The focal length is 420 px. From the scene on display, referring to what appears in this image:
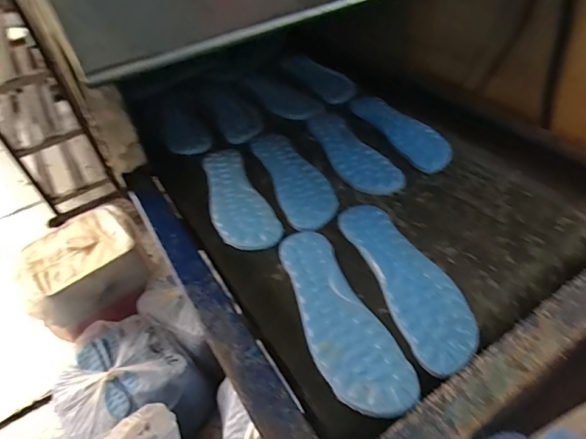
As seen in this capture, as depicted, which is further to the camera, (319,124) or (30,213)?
(30,213)

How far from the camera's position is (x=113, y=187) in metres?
1.669

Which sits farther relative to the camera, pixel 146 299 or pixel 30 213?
pixel 30 213

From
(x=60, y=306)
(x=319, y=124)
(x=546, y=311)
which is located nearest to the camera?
(x=546, y=311)

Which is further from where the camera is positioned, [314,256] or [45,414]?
[45,414]

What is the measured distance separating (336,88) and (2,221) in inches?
59.99

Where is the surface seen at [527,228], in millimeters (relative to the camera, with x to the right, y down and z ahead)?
(299, 12, 513)

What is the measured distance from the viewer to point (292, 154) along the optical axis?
68.5 cm

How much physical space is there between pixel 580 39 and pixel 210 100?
2.231ft

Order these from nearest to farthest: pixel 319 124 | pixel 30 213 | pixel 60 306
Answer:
1. pixel 319 124
2. pixel 60 306
3. pixel 30 213

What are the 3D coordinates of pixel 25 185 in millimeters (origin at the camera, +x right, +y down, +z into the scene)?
(-1197, -152, 1943)

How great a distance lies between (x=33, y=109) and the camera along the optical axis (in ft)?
7.346

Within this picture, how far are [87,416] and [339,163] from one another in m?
0.784

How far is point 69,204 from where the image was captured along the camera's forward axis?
1639mm

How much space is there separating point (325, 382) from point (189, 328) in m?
0.733

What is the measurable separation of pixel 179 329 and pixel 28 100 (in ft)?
5.840

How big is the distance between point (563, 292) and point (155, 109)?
720 millimetres

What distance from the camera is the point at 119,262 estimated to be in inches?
43.74

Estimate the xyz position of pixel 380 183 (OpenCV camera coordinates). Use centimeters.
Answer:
(12.9, -5.2, 60.4)

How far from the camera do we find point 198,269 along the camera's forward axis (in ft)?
1.725

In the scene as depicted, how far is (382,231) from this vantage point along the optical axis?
53.0cm

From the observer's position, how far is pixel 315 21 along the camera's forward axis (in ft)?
2.734

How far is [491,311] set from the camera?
1.461 ft
